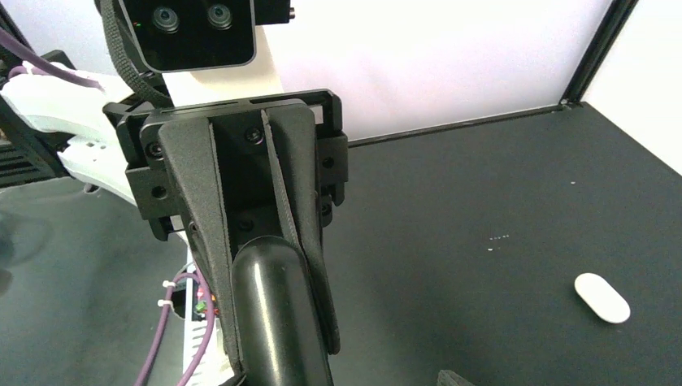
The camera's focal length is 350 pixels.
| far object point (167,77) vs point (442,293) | Point (442,293). |
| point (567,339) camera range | 43.3 cm. |
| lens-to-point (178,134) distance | 13.2 cm. |
